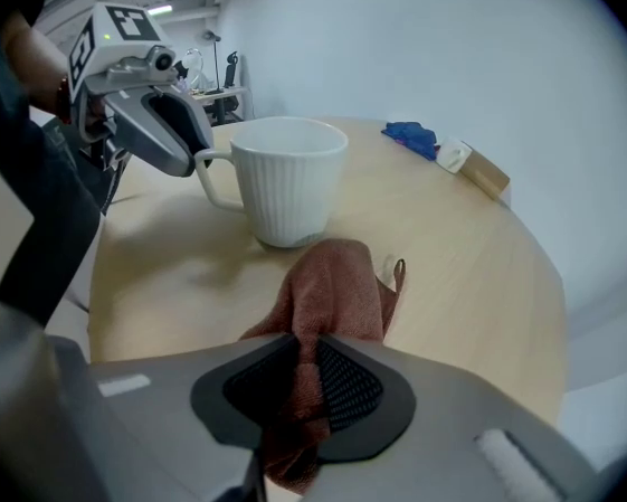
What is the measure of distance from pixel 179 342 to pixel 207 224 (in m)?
0.126

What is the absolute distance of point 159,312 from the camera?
0.361 ft

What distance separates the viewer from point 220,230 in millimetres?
168

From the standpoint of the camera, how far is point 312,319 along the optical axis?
115mm

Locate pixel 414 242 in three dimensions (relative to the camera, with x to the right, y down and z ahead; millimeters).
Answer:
(131, -12, 203)

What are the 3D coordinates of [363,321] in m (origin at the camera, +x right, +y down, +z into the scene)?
(0.038, 0.053, 0.120)

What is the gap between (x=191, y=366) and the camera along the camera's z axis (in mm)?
49

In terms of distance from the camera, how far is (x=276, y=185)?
0.112m

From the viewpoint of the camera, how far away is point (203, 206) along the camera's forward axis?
0.613 feet

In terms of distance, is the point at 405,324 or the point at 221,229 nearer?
the point at 405,324

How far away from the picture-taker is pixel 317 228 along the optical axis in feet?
0.530

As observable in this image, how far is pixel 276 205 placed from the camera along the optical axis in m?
0.125

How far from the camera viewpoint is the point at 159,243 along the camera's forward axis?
0.148 meters

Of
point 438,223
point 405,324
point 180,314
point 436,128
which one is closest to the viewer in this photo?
point 180,314

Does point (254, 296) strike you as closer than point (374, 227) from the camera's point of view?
Yes

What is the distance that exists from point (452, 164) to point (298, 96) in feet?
4.897

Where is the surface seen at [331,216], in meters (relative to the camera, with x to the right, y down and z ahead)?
(0.022, -0.043, 0.207)

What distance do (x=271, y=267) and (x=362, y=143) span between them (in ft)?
1.370

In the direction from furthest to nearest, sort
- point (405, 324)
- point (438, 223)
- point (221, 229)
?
point (438, 223), point (221, 229), point (405, 324)

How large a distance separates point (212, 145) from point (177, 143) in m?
0.036

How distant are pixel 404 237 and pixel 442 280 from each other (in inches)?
2.77

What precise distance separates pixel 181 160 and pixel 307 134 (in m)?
0.112

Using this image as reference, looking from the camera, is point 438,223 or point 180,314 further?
point 438,223
